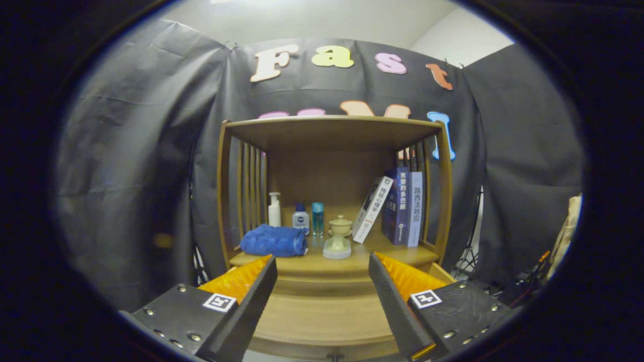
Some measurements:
Please verify whether the lens is less than 24 centimetres from the surface at (x=240, y=250). (Y/N) N
If I drew a straight line from the surface at (x=422, y=112) to the countertop near (x=353, y=260), how long would it be? Tell me briefly. Around 85.5 centimetres.
In terms of distance to the camera, which is greater: the surface at (x=422, y=112) or the surface at (x=222, y=221)? Tell me briefly. It would be the surface at (x=422, y=112).
What distance is there between the surface at (x=240, y=250) and the surface at (x=462, y=245)? Tell me briefly. It's about 112.2 centimetres.
what is distance of the countertop near (x=353, y=260) to the camera
Tell me briefly. That's 39.6 centimetres.
Order the surface at (x=329, y=315) and the surface at (x=327, y=127) by distance to the camera: which is closest? Tell me briefly. The surface at (x=329, y=315) is closer to the camera.
Tell me how far into the scene the surface at (x=462, y=245) sits, measured from the camera. Tell me briefly. The depth is 74.6 centimetres.
